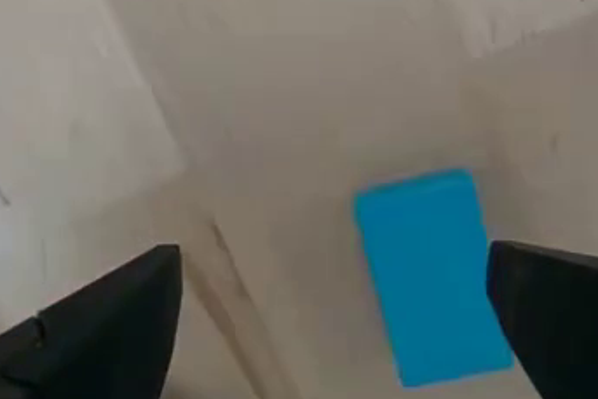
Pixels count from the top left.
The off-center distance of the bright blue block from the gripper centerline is 2.8cm to the right.
